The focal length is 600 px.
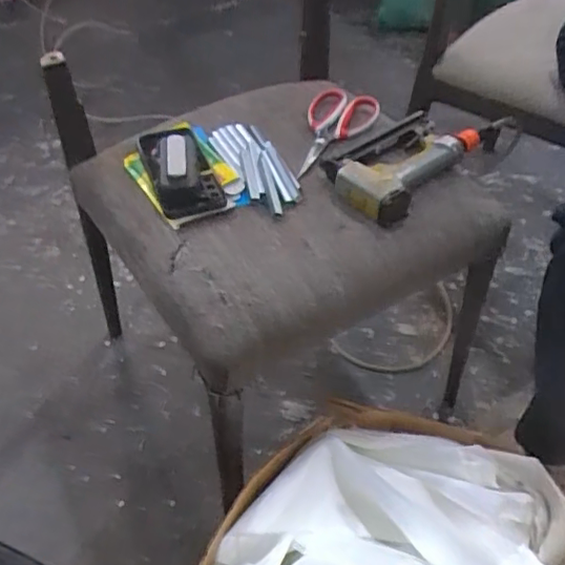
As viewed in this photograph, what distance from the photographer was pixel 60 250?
4.464 feet

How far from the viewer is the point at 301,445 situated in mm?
756

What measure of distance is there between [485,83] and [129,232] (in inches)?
25.07

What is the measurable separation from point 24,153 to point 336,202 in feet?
3.862

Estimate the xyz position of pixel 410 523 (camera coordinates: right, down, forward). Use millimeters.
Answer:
(155, 293, 724)

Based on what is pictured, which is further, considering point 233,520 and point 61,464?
point 61,464

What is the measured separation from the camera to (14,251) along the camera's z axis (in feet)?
4.455

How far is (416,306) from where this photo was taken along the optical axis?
1207 millimetres

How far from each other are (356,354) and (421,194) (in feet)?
1.511

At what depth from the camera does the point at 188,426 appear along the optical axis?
3.413ft

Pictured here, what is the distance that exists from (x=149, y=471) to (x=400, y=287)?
22.56 inches

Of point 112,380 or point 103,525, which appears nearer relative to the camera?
point 103,525

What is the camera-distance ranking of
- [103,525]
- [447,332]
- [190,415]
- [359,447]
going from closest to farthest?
1. [359,447]
2. [103,525]
3. [190,415]
4. [447,332]

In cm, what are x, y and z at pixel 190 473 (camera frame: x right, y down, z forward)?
(-15.3, 31.6, 99.0)

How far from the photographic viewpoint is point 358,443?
0.795 metres

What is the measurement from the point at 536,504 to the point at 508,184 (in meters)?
0.968

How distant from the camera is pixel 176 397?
1072 millimetres

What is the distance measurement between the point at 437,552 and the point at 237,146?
57.0cm

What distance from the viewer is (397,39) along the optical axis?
1809 mm

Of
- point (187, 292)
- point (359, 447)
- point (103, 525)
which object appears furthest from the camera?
point (103, 525)

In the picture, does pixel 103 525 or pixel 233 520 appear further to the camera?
pixel 103 525

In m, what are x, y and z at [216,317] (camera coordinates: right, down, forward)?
(-0.069, 0.037, 0.625)

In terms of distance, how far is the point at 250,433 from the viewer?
1.041 m
